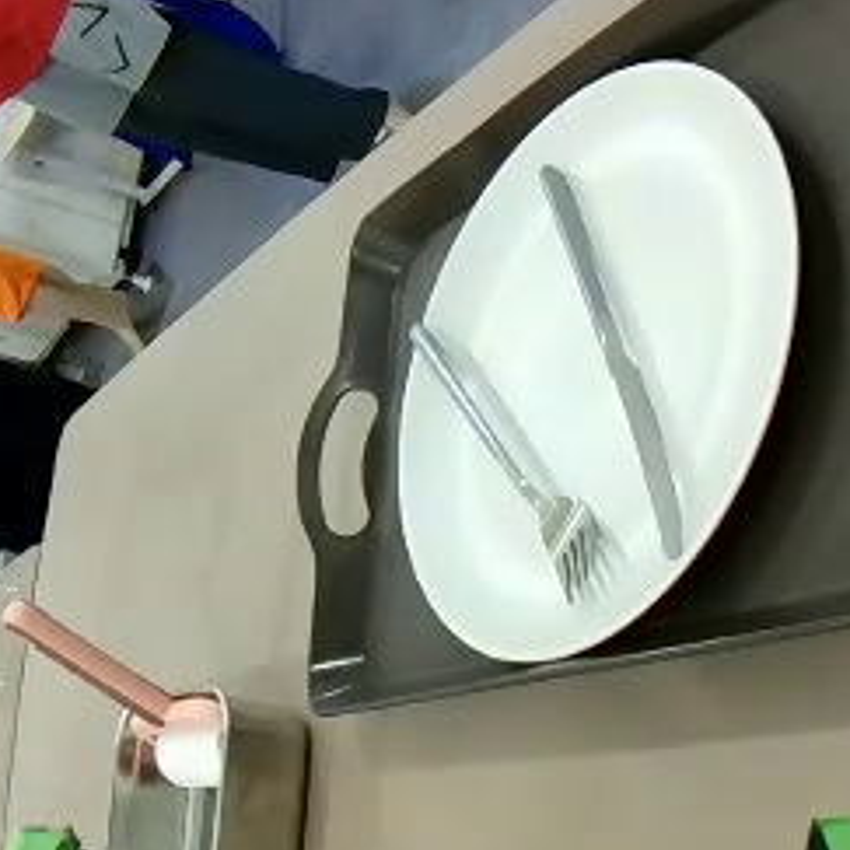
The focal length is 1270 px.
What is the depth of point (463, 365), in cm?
59.7
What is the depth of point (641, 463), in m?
0.467
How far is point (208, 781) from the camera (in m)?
0.707
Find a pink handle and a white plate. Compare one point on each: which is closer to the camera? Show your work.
Pink handle: at (64, 645), depth ≈ 68.4 cm
White plate: at (669, 155), depth ≈ 50.5 cm
Compare the depths: 50.5 < 68.4
Closer: white plate
